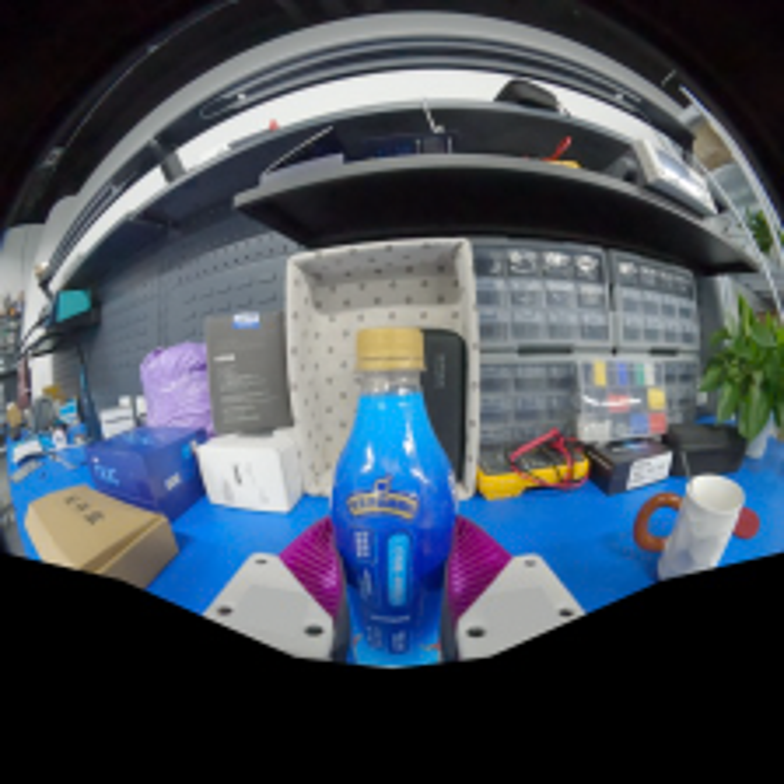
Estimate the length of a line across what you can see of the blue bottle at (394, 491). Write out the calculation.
True size ≈ 4.3 cm
Edge pixels: (334, 491), (453, 491)
Size in the image = 453 − 334 = 119 px
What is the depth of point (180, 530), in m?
0.298
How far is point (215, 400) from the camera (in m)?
0.430
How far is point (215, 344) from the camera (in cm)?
42.0
